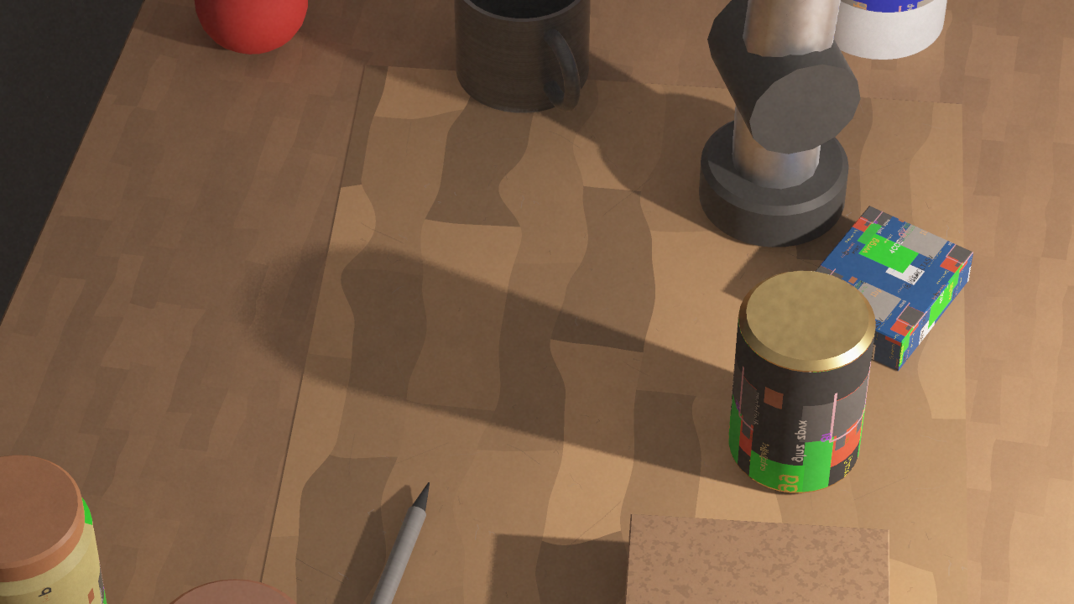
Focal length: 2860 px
Input: What's the depth of the box at pixel x=899, y=278 in this frame?
Output: 1.68 m.
Input: Am I right that the mug at pixel x=523, y=52 is closer to the camera than the spot at pixel x=741, y=531, or not? (yes/no)
Output: No.
Input: Give the depth of the can at pixel x=800, y=381 relative to the camera.
Output: 1.53 m.
Input: The spot at pixel x=190, y=286 — depth?
Output: 1.71 m.
Input: distance camera the spot at pixel x=261, y=326
Output: 1.68 m.
Input: Say whether the spot at pixel x=38, y=589 is located less than 0.8 m from the camera that shot this. (yes/no)
Output: No.
